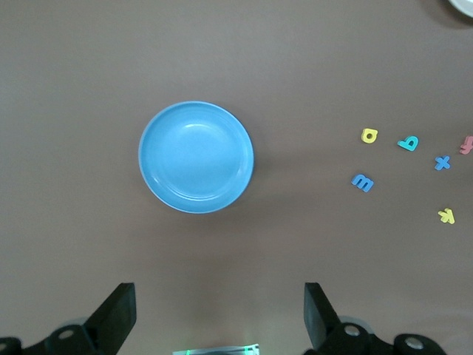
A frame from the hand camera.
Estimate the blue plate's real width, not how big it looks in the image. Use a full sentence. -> The real-world width of the blue plate is close to 19.8 cm.
